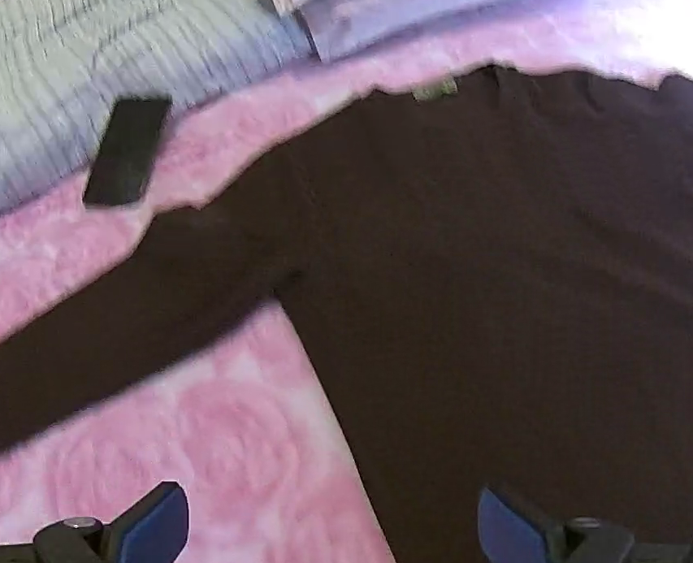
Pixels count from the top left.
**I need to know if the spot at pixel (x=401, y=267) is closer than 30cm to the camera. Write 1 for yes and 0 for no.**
0

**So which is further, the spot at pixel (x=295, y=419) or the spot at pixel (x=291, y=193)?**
spot at pixel (x=291, y=193)

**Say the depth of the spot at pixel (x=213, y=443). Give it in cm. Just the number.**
46.0

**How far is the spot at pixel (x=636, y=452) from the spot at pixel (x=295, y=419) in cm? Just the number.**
26.6

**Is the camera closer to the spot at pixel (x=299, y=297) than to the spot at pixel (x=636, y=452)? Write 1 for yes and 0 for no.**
0

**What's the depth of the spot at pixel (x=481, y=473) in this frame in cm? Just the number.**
41.3

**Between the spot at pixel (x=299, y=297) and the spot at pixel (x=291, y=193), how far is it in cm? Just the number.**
13.9

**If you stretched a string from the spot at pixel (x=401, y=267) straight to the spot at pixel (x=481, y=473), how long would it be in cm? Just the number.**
20.5

